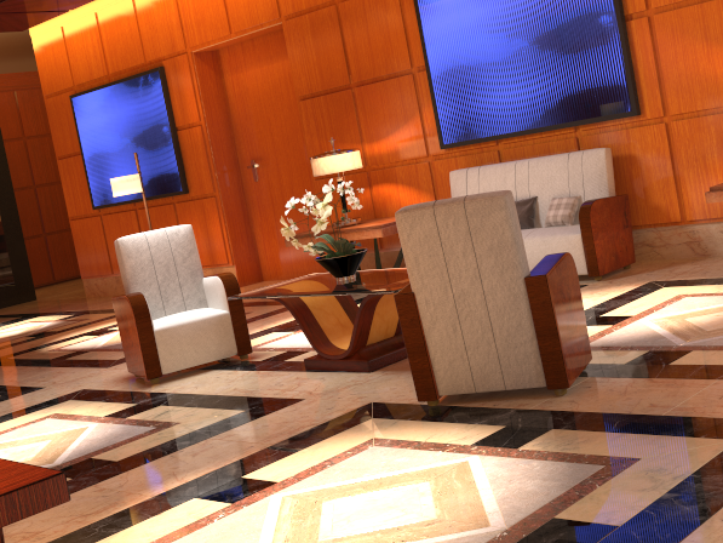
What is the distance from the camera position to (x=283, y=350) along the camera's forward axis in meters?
7.41

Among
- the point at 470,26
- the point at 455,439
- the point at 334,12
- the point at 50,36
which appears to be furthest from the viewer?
the point at 50,36

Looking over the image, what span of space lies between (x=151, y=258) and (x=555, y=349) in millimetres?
3597

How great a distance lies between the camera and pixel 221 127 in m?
11.9

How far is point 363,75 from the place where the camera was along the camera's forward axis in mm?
9959

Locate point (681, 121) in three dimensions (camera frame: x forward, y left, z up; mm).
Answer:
(7817, -2366, 1106)

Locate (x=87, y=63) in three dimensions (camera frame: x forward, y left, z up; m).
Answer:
(13.14, 3.34, 2.54)

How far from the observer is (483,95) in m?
8.97

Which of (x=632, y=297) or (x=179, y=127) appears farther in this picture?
(x=179, y=127)

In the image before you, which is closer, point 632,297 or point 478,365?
point 478,365

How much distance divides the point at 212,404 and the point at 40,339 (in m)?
5.12

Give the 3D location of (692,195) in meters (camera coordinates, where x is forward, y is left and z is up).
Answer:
(7.89, -2.46, 0.56)

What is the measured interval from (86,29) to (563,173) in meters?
7.13

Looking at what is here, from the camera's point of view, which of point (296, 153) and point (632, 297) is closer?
point (632, 297)

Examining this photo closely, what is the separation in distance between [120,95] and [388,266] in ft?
14.4

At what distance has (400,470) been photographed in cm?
420

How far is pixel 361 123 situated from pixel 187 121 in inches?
107

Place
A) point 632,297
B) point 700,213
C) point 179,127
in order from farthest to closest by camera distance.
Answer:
point 179,127 > point 700,213 > point 632,297

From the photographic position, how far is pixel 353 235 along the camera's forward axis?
30.3 ft

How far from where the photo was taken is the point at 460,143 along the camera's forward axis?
925cm

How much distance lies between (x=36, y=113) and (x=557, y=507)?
15872mm

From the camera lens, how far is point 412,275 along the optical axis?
16.1 feet

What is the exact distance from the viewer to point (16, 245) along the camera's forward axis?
50.5 feet
